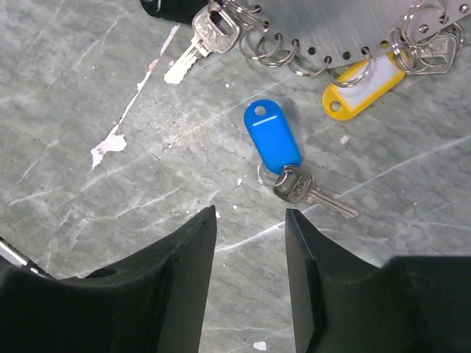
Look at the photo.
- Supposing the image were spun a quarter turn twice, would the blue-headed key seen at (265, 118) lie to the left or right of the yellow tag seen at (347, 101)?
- right
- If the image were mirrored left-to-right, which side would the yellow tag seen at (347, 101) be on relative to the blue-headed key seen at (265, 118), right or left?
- left
